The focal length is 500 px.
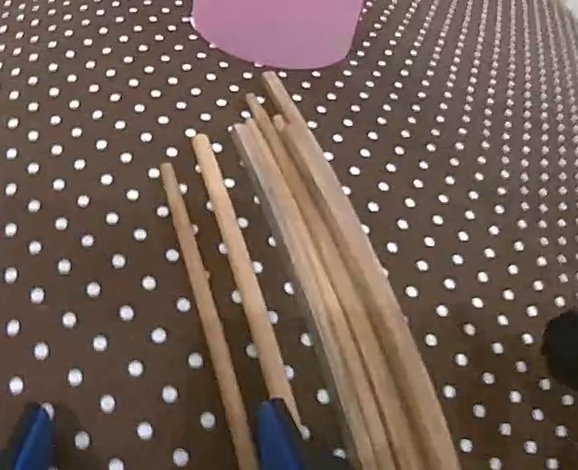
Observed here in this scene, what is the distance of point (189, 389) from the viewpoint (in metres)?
0.12

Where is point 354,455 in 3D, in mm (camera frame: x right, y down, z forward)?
(20, 56, 122)

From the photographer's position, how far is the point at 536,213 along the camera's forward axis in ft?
0.66

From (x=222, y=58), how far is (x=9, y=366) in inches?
6.18

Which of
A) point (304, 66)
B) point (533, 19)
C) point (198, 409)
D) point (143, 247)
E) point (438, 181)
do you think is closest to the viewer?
point (198, 409)

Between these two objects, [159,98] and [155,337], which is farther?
[159,98]

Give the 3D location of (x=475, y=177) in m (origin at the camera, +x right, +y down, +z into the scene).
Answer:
(0.082, -0.026, 0.206)

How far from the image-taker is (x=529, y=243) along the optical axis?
0.19 m

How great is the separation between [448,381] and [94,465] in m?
0.10

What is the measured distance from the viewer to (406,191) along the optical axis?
0.611ft

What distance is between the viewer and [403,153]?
0.660 feet

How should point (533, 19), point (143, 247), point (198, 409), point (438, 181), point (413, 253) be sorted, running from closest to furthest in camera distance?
point (198, 409), point (143, 247), point (413, 253), point (438, 181), point (533, 19)

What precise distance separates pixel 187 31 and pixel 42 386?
0.17 meters

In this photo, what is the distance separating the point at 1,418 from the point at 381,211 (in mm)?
138

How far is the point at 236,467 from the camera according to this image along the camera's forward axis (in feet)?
0.38

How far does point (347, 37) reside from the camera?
22.0cm

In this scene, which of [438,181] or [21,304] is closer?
[21,304]

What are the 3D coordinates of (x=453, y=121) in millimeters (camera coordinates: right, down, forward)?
(79, -53, 223)

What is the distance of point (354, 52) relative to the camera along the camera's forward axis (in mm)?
239

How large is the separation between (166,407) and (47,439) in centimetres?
3.2

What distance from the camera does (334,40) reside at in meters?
0.21

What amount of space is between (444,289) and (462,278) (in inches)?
0.40

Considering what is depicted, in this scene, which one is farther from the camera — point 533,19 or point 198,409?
point 533,19
